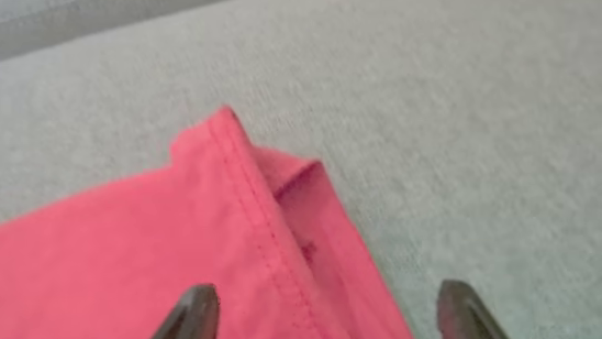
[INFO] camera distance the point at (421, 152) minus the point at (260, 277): 60 mm
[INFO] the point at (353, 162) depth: 174 mm
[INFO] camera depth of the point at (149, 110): 214 mm
